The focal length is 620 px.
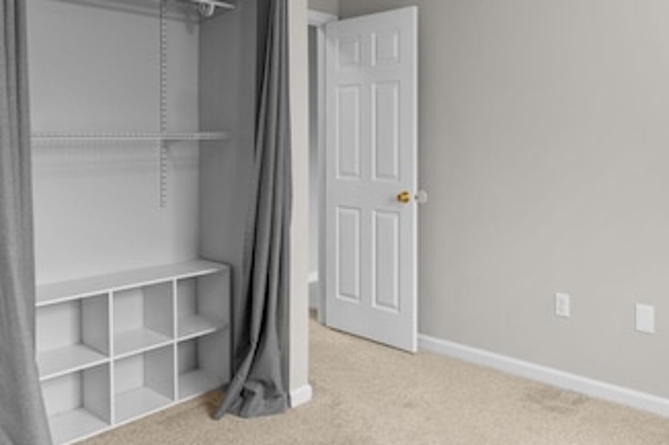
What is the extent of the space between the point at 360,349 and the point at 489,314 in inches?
32.5

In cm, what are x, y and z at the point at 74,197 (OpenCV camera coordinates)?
(-117, -13, 297)

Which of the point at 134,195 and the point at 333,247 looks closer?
the point at 134,195

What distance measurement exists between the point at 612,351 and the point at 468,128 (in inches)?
54.6

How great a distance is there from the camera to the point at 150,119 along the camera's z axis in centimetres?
320

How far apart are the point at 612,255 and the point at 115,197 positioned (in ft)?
7.96

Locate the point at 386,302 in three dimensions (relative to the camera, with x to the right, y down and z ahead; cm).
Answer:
(34, 47, 388)

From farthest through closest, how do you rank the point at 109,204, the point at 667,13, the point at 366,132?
the point at 366,132 > the point at 109,204 > the point at 667,13

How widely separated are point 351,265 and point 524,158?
1.36 metres

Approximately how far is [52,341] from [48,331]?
53mm

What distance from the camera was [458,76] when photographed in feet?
11.4

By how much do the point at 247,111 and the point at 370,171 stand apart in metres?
1.01

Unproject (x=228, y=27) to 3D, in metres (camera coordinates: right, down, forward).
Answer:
(-0.54, -1.01, 3.15)

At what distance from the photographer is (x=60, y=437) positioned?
283 cm

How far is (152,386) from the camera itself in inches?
130

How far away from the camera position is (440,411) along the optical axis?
3021mm

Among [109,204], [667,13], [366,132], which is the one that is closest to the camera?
[667,13]

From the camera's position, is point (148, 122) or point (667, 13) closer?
point (667, 13)

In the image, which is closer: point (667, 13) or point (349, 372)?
point (667, 13)

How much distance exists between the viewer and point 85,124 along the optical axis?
2.95 meters

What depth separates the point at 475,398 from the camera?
3.14 metres

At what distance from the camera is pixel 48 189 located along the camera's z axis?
288cm

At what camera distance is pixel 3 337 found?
2.13 meters
